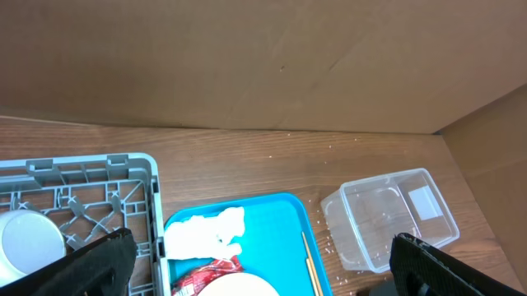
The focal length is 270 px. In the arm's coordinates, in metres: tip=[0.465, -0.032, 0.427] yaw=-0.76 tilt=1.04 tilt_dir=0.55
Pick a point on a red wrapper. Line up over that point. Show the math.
Red wrapper: pixel (203, 275)
Spot straight below the gripper: (161, 286)
Gap right in the image ≈ 0.073 m
Gap up in the image ≈ 0.024 m
Image right, in the arm's axes = (cos(yaw), sin(yaw)) = (cos(-0.76), sin(-0.76)) = (0.725, -0.689)
Image up, in the arm's axes = (-sin(yaw), cos(yaw)) = (0.689, 0.725)
Move = gap right × image right + gap up × image up = 0.073 × (0.725, -0.689) + 0.024 × (0.689, 0.725) = (0.069, -0.033) m
Goal = tip + move = (0.465, -0.032) + (0.069, -0.033) = (0.534, -0.065) m
Length of the move = √(0.069² + (-0.033)²) = 0.076 m
Already lined up (within 0.02 m)? 0.076 ≥ 0.02, so no
